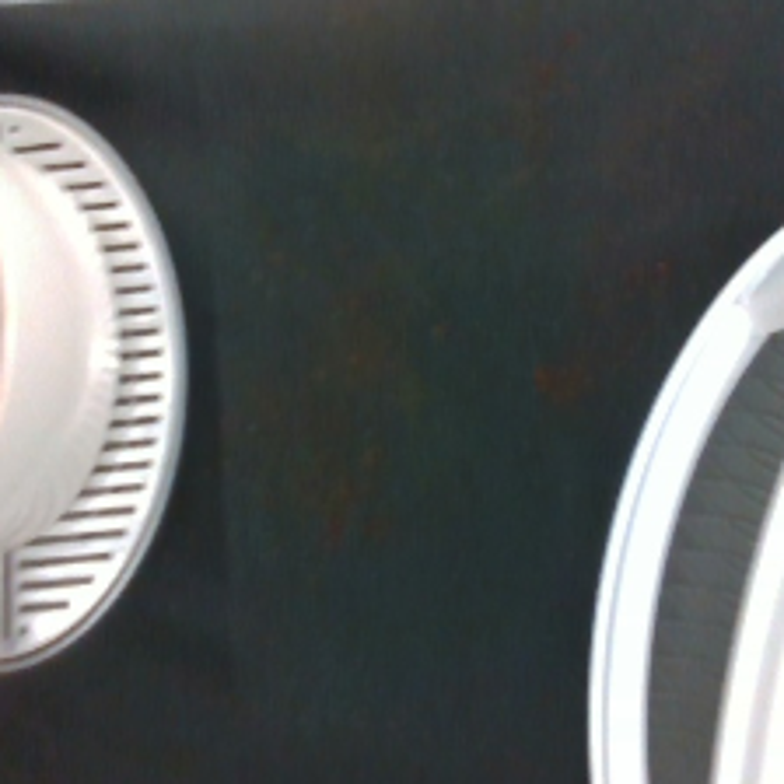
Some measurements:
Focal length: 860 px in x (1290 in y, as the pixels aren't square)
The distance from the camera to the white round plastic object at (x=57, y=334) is 289 millimeters.
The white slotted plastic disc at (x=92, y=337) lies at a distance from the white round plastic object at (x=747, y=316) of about 247 millimeters.
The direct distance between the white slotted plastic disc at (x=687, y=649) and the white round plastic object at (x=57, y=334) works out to 246 millimeters.
